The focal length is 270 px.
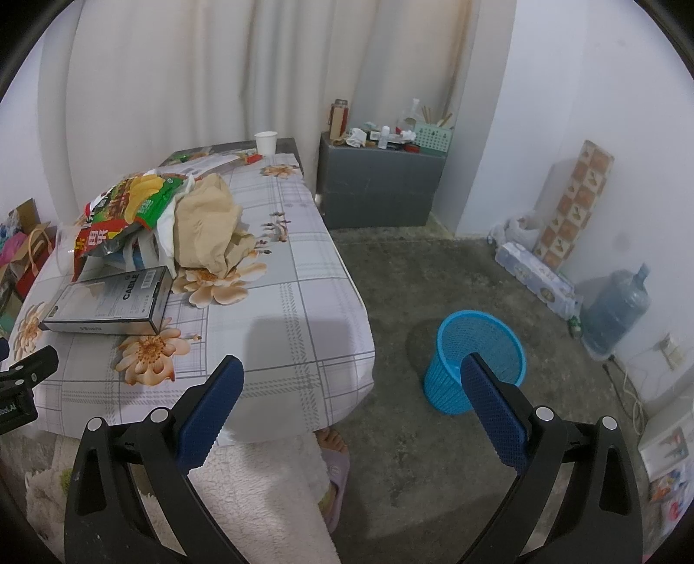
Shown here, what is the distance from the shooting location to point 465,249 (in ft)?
4.240

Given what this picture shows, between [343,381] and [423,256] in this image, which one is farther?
[423,256]

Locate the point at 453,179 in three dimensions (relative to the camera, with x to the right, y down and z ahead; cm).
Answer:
(52.8, -55.5, 126.4)

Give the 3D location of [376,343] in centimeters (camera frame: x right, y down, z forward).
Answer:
(7.3, 18.1, 81.3)

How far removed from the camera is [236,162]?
542 mm

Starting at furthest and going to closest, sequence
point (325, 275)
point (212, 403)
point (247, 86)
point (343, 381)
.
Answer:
point (247, 86)
point (325, 275)
point (343, 381)
point (212, 403)

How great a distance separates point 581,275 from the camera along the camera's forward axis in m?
1.079

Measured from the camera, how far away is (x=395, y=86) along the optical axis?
41.96 inches

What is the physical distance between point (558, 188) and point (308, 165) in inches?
56.05

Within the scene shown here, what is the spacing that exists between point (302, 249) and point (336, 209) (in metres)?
0.902

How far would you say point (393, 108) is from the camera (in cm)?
115.4

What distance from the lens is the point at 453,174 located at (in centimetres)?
125.2

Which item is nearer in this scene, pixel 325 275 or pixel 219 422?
pixel 219 422

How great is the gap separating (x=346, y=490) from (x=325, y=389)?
0.468 m

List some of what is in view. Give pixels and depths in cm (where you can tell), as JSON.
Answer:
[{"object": "blue mesh plastic bin", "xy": [486, 336]}, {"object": "tablecloth", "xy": [282, 304], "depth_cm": 26.7}]

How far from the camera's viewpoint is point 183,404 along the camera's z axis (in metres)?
0.067

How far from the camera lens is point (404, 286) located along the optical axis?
1.020 m

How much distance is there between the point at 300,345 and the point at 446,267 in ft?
3.388
